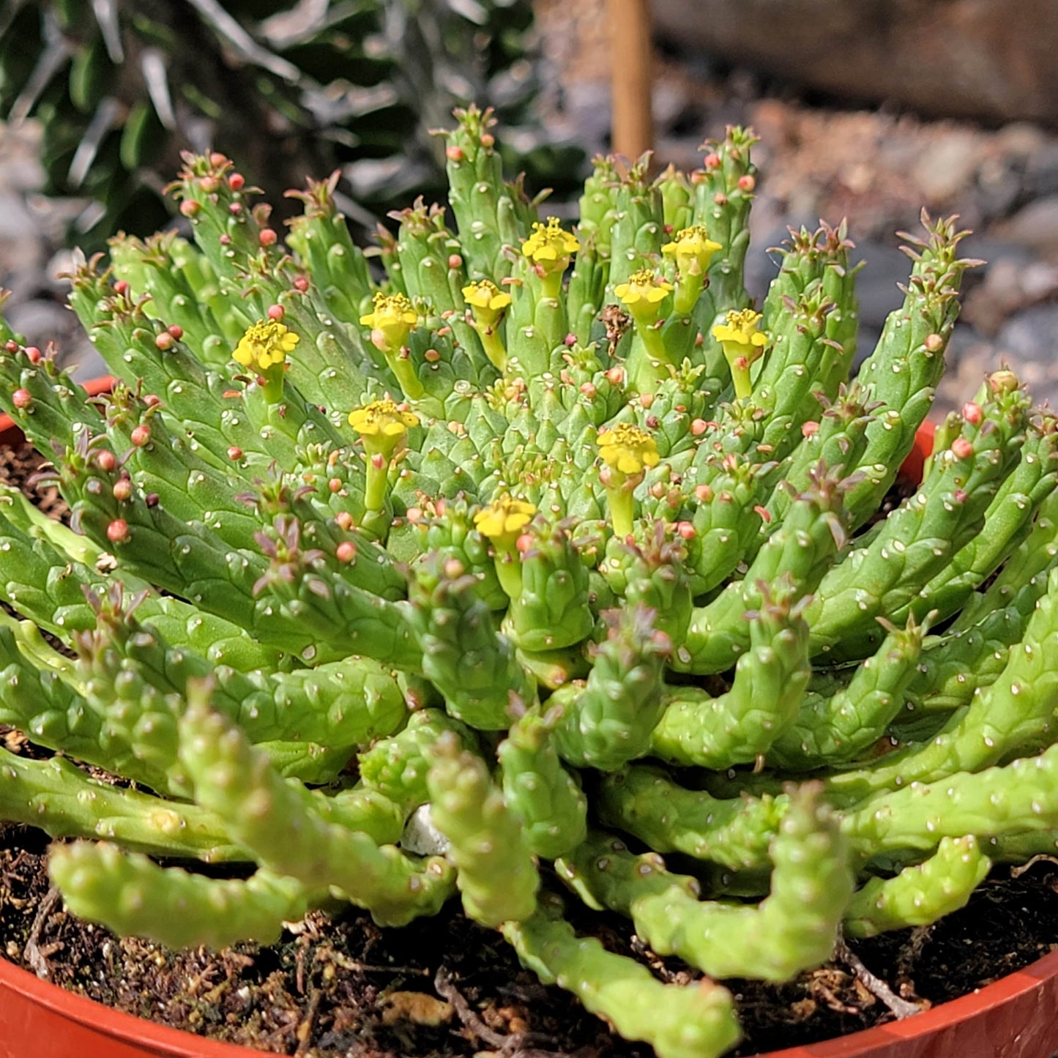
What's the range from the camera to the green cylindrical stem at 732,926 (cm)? Approximately 24.8 cm
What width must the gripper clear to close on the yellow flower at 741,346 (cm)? Approximately 0.7 cm
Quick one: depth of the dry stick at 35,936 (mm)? Approximately 294 mm
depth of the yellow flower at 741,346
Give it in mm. Approximately 310 mm
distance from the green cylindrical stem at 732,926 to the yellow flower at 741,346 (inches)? Approximately 3.9 in
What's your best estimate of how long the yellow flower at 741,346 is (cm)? Approximately 1.4 cm
